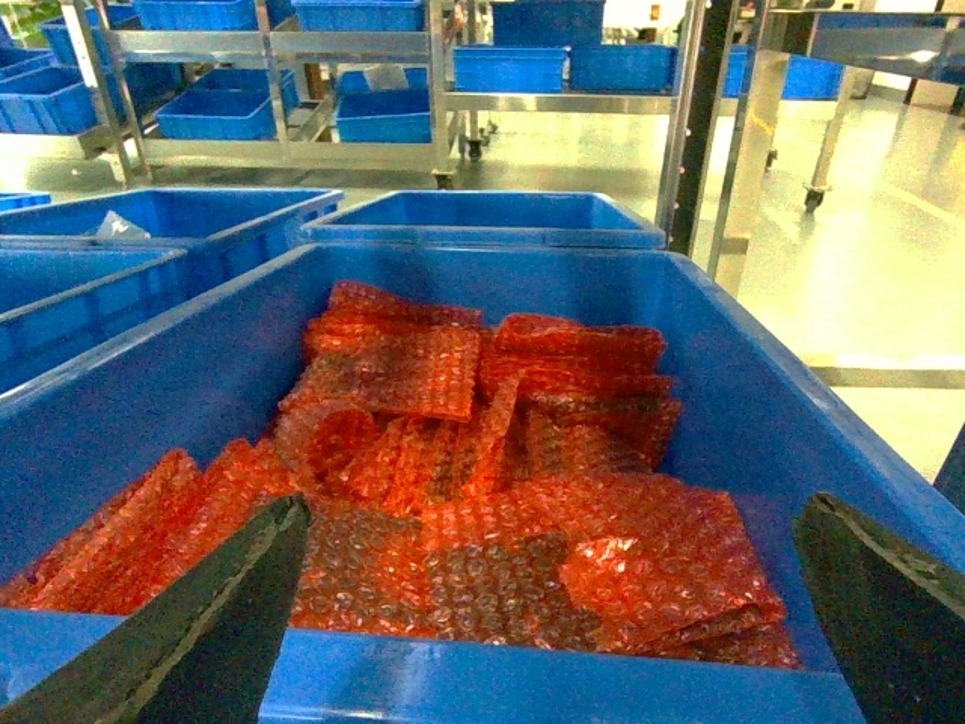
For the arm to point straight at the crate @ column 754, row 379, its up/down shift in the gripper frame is 9 centimeters down.
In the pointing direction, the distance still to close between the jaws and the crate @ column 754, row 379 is 19 centimeters.
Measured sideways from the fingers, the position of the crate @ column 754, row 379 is 12 centimeters to the right.
